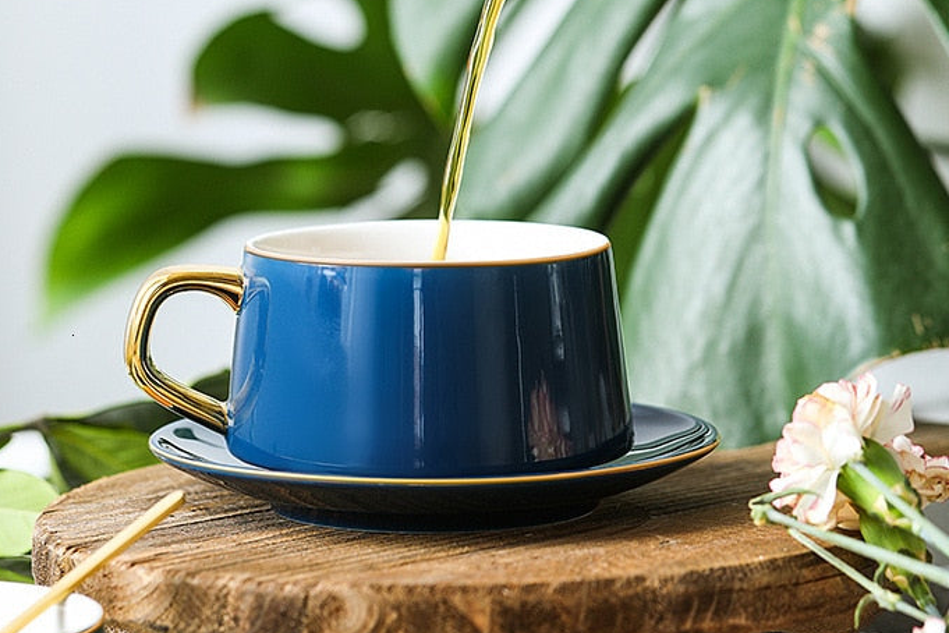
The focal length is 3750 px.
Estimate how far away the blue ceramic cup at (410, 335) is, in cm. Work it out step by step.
Opposite edges: (124, 347), (624, 347)
Real size: about 12.4 cm
Size in pixels = 624 - 124 = 500 px
Distance = focal length * real size / size in pixels = 3750 * 12.4 / 500 = 93.0 cm
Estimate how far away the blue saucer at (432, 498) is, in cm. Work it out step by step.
Opposite edges: (156, 458), (719, 437)
Real size: about 14.0 cm
Size in pixels = sqrt((719 - 156)^2 + (458 - 437)^2) = 563 px
Distance = focal length * real size / size in pixels = 3750 * 14.0 / 563 = 93.3 cm
